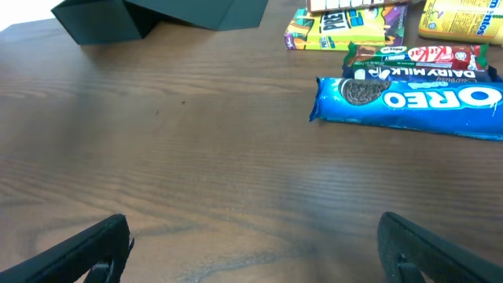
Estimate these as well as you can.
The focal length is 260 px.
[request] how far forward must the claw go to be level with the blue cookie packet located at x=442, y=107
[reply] 136 millimetres
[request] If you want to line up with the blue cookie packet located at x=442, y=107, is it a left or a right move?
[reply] Right
